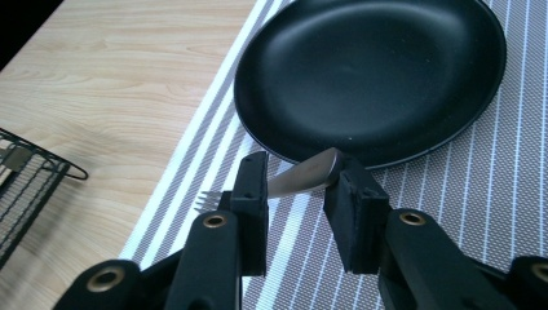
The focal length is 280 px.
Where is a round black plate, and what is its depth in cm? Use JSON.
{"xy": [370, 74], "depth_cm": 24.4}
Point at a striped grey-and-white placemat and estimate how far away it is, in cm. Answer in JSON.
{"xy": [474, 184], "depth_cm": 18.6}
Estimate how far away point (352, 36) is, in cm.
26.9
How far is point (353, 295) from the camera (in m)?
0.179
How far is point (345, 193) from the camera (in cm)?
8.4
